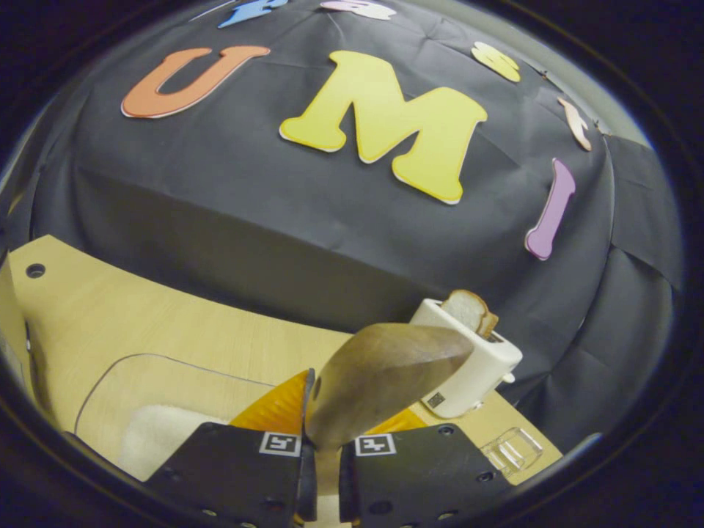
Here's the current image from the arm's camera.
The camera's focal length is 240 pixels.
pixel (163, 383) distance from viewpoint	166 millimetres
range to the wooden spoon @ (383, 374)	52 millimetres
camera depth of pixel (121, 274)	305 millimetres
sensor-to-pixel (177, 223) distance	348 millimetres
